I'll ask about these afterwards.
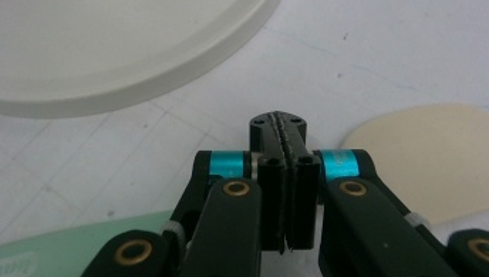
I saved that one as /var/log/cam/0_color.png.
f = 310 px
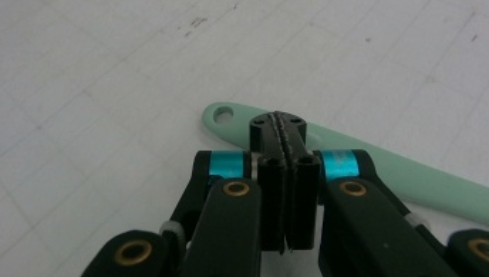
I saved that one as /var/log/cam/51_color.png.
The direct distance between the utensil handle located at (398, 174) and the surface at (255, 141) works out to 2.0 inches.
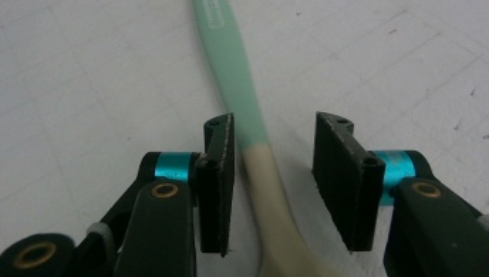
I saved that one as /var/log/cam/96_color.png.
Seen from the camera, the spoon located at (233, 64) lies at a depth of 5.3 inches.
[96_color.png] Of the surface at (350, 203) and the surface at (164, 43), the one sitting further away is the surface at (164, 43).
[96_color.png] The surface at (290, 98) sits 5.0 inches from the camera.
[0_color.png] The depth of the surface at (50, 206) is 4.4 inches.
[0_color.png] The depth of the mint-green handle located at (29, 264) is 4.1 inches.
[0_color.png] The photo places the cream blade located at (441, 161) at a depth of 4.4 inches.
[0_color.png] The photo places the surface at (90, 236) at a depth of 4.2 inches.
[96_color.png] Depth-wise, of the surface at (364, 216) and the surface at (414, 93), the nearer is the surface at (364, 216).
